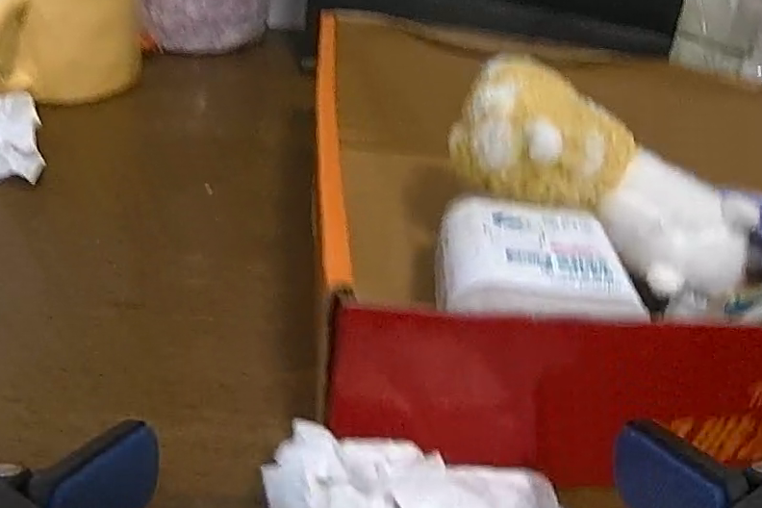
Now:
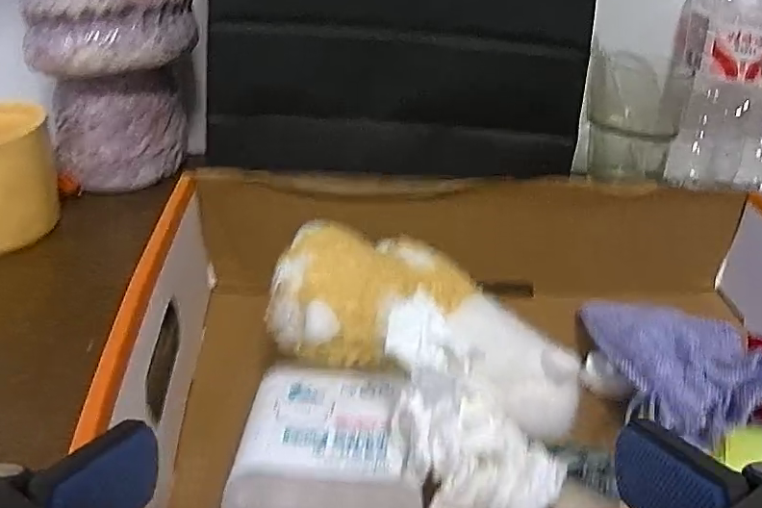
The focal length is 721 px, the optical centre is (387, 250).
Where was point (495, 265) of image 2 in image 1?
hidden
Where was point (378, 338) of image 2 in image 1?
[586, 172]
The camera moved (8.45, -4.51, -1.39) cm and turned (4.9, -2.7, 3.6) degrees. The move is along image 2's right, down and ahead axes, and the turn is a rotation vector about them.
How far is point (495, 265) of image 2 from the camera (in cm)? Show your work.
Same point in image 1: hidden, so can't triangulate
Depth ≈ 40.0 cm
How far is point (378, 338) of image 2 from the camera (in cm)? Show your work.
Same point in image 1: (586, 172)
Lens distortion: small
Corrected for the turn = (586, 172) rotated by (-4.9, 2.7, -3.6) degrees = (618, 220)
Shift in x = 618 - 378 = 240 px
Pixels from centre = 618 - 387 = 231 px
Depth = (focal length * move right - pixels from centre * move ahead) / shift = (721 * 8.45 - 231 * (-1.39)) / 240 = (6092.45 - (-321.09)) / 240 = 6413.54 / 240 = 26.7 cm
